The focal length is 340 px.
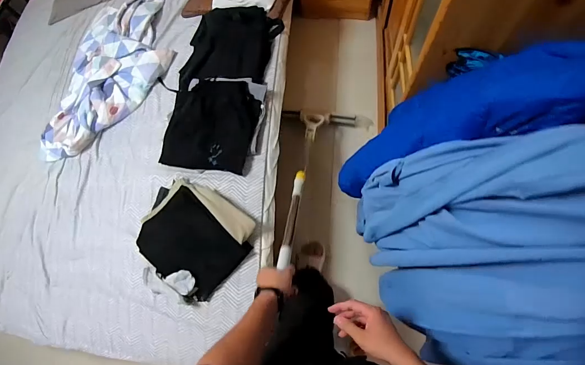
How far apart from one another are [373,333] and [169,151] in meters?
0.90

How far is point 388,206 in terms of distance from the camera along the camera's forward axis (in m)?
0.68

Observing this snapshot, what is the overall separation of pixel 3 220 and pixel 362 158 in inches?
61.43

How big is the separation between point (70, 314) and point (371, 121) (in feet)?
5.04

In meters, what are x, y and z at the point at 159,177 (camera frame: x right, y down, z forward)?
(-0.453, -0.031, 1.114)

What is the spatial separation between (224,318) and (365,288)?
0.61 metres

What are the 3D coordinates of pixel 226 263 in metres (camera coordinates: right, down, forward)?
(-0.199, 0.237, 0.989)

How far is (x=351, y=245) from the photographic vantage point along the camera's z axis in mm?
1433

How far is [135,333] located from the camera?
0.99 m

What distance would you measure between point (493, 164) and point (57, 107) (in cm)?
160.2

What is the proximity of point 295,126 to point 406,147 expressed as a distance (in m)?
0.92

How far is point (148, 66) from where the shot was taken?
3.930 feet

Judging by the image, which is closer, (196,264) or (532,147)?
(532,147)

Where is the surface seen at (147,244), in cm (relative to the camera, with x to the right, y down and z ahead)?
(-46.9, 18.1, 101.7)

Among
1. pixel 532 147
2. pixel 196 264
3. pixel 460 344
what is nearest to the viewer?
pixel 532 147

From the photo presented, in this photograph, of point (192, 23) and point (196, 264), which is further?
point (192, 23)

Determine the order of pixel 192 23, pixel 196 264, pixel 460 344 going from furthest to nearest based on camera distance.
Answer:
pixel 192 23 → pixel 196 264 → pixel 460 344

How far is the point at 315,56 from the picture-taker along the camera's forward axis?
7.025 ft

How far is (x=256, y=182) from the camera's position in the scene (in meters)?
1.07

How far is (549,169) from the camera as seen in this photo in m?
0.28

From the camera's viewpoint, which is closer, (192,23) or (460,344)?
(460,344)

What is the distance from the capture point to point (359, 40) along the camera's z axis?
1.82 metres

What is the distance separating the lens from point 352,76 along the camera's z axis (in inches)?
67.64
